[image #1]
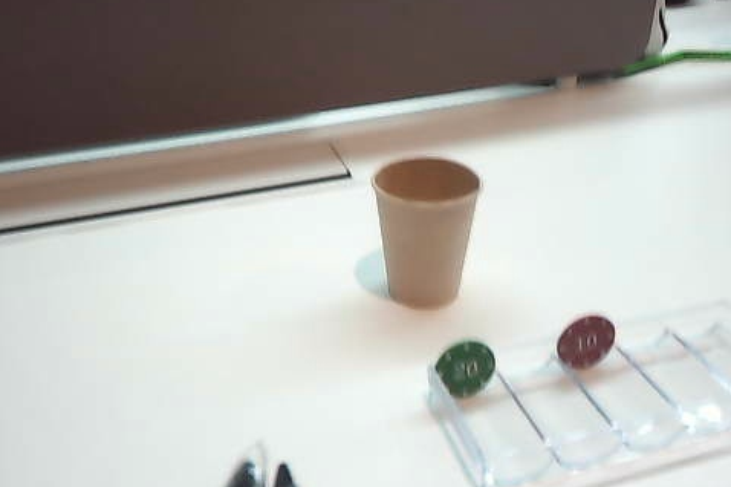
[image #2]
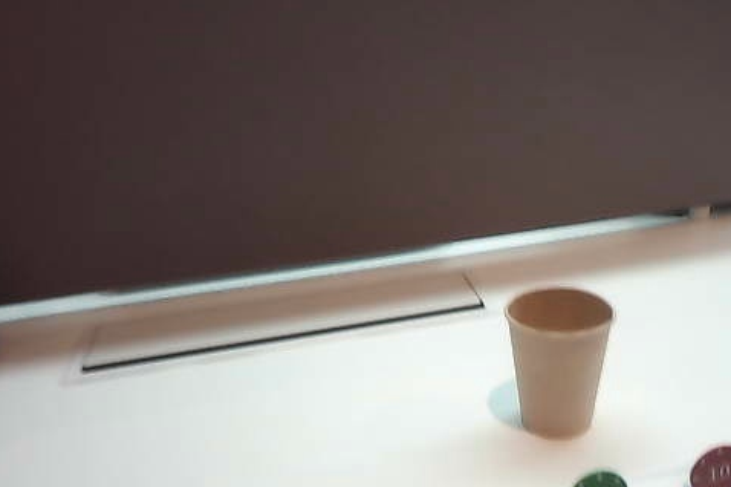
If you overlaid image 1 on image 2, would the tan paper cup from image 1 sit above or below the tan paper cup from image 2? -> above
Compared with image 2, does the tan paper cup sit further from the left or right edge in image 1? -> right
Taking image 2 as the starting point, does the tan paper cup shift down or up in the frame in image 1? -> up
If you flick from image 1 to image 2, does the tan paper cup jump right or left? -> right
